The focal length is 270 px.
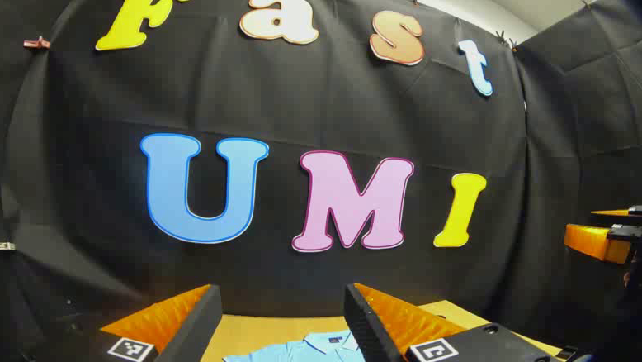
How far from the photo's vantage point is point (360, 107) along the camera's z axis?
2.289 ft

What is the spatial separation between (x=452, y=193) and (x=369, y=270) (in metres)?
0.39

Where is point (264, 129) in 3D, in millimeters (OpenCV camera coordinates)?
(-139, -146, 633)

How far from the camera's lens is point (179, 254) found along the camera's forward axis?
1.996 feet

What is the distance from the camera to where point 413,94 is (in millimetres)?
756

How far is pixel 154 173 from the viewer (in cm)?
56.4

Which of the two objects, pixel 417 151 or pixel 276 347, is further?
pixel 417 151

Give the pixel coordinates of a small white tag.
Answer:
(2, 246)

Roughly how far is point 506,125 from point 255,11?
3.311 ft

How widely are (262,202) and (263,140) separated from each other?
177 millimetres

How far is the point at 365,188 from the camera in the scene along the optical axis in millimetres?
716

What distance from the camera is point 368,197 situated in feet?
2.37

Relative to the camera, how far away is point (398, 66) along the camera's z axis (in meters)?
0.74

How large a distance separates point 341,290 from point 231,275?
32.9 cm

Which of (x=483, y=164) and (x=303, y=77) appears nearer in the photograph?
(x=303, y=77)

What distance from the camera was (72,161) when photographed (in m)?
0.50

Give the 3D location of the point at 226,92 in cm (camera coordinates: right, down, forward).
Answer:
(-23.3, -25.5, 59.9)
